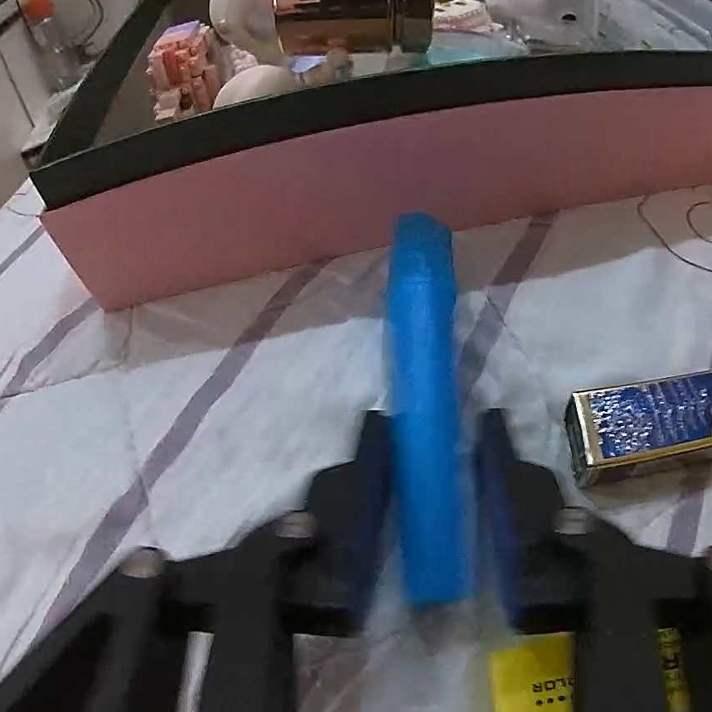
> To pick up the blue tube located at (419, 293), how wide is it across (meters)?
0.014 meters wide.
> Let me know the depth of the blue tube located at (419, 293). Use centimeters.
The camera is 12.4 centimeters from the blue tube located at (419, 293).
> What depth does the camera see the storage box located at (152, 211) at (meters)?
The camera is 0.127 meters from the storage box located at (152, 211).
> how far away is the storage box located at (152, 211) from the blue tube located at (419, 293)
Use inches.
It comes to 3.1 inches.
